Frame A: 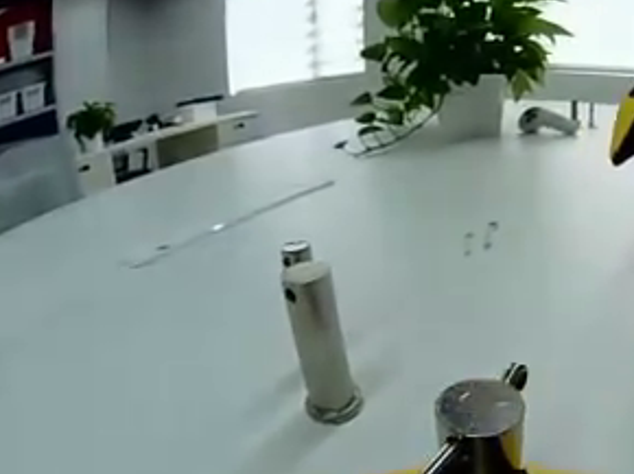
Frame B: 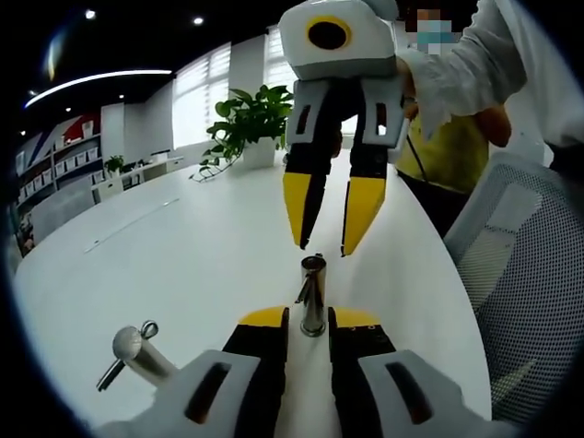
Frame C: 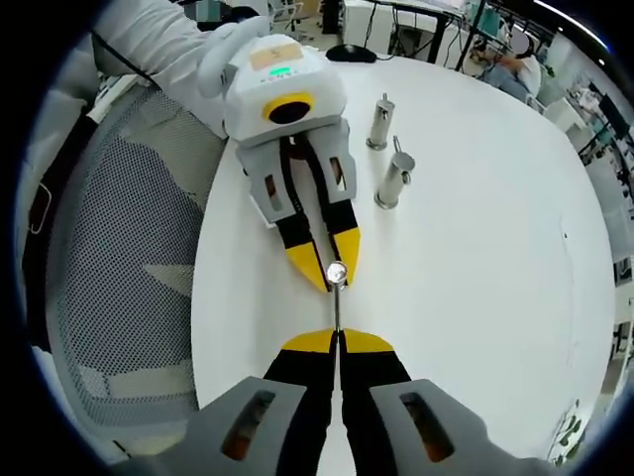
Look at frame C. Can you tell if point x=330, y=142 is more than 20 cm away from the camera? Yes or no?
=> no
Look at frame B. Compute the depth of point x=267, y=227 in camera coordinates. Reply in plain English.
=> Seen from the camera, point x=267, y=227 lies at a depth of 28.5 cm.
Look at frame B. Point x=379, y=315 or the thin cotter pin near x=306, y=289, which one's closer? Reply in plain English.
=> For the thin cotter pin near x=306, y=289 versus point x=379, y=315, closer to the camera is the thin cotter pin near x=306, y=289.
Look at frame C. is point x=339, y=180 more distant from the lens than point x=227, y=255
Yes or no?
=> no
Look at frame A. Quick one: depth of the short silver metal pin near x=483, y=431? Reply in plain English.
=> The distance from the camera to the short silver metal pin near x=483, y=431 comes out to 8.6 cm.
